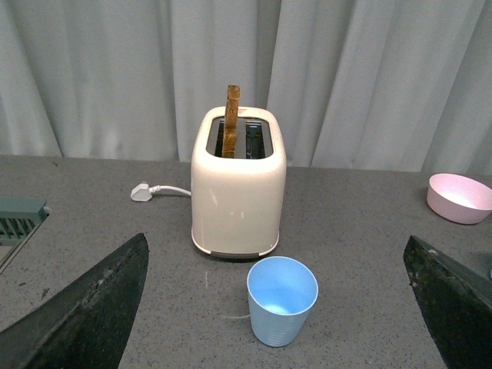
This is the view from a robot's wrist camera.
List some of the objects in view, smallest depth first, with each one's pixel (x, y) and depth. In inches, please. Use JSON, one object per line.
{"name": "light blue cup", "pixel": [283, 291], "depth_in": 15.3}
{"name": "cream toaster", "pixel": [237, 202], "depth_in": 16.0}
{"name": "grey-green dish rack", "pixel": [20, 217], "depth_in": 21.2}
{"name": "white power plug", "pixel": [142, 192], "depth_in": 22.7}
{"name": "pink bowl", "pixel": [459, 199], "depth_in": 25.1}

